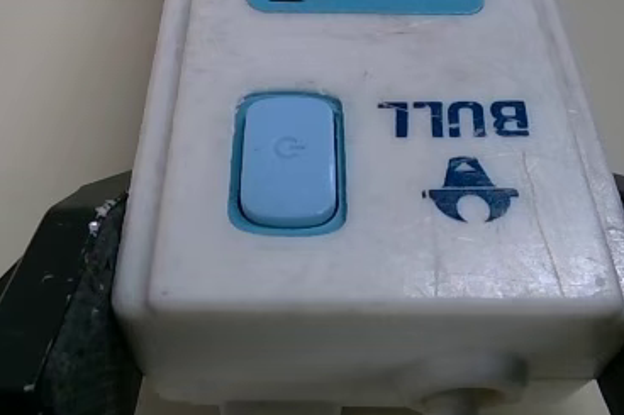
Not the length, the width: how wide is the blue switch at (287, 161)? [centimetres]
Around 1.3 centimetres.

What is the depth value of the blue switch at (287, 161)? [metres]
Around 0.077 metres.

